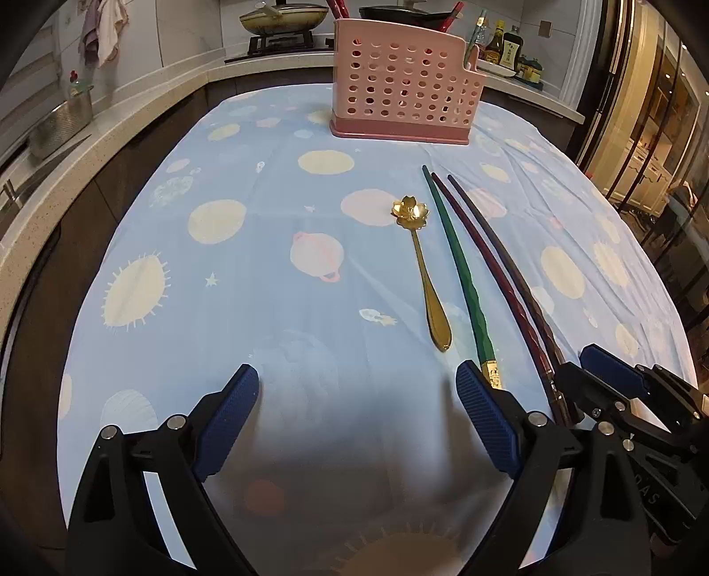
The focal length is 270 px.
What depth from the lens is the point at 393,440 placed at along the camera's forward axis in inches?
4.44

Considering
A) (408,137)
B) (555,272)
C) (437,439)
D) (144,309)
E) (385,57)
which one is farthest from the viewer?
(408,137)

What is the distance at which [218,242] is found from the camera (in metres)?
0.177

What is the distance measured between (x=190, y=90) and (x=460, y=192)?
67.1 centimetres

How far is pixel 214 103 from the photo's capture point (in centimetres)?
58.6

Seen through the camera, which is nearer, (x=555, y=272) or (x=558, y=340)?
(x=558, y=340)

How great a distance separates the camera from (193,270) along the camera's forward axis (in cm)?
16.2

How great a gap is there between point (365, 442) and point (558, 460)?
0.281 ft

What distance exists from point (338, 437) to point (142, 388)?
0.376ft

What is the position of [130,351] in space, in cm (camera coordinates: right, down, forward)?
(-14.0, 3.9, 12.4)

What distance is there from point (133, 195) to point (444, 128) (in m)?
0.510

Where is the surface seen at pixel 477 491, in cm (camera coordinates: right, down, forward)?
(6.0, 9.9, 9.5)

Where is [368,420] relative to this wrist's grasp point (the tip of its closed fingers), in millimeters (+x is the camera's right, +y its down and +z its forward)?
(6, 28, -12)

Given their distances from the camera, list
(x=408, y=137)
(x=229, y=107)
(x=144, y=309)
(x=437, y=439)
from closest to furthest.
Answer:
(x=437, y=439) → (x=144, y=309) → (x=408, y=137) → (x=229, y=107)

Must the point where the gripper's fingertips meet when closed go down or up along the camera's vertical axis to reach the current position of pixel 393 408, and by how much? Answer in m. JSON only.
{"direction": "down", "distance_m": 0.023}

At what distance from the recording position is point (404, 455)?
0.108 m

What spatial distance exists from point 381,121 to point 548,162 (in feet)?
0.951

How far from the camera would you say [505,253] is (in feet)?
0.612

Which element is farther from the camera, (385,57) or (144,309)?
(385,57)

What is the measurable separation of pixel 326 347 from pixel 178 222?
16.4cm

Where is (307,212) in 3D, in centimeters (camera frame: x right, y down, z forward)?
(-3.6, -5.7, 19.8)

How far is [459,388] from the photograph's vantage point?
11.3 centimetres

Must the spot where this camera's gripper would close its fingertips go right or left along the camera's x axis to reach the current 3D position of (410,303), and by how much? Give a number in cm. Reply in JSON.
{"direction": "right", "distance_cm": 3.2}

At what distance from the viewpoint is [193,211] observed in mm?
197

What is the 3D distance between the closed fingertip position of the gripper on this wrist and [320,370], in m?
0.018

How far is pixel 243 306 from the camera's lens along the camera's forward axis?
14.9 centimetres
